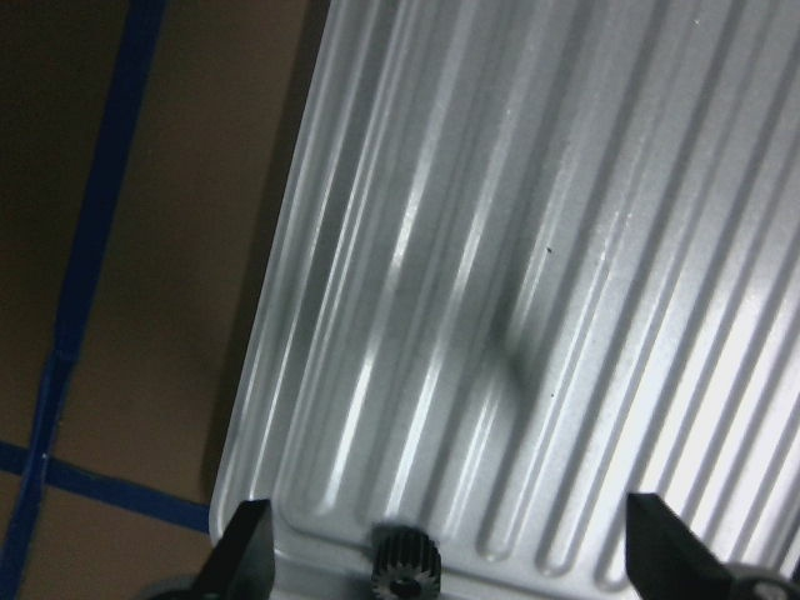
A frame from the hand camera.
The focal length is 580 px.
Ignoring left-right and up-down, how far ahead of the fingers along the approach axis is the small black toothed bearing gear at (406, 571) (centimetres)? Something like 1.4cm.
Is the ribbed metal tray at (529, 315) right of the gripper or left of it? The answer is right.
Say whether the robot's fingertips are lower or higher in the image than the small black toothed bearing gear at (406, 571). In the image, the robot's fingertips appear higher than the small black toothed bearing gear at (406, 571).
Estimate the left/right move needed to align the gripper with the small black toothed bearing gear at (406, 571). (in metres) My estimate is 0.011m left.
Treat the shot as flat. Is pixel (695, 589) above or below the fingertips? Pixel (695, 589) appears below the fingertips in the shot.
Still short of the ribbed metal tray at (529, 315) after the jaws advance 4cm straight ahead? Nope.
